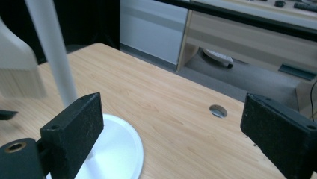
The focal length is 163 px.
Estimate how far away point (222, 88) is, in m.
1.591
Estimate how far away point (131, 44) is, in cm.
185.4
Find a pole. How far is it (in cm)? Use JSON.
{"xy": [50, 48], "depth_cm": 15.5}
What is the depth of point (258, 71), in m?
1.949
